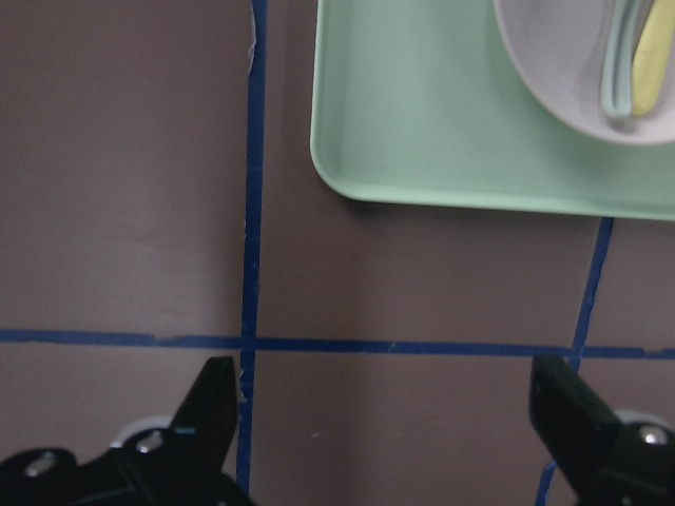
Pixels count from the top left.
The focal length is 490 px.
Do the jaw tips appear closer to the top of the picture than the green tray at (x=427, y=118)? no
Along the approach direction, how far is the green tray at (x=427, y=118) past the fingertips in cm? 16.9
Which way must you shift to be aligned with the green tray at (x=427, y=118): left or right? right
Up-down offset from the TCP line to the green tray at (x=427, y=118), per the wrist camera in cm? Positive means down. -8.8
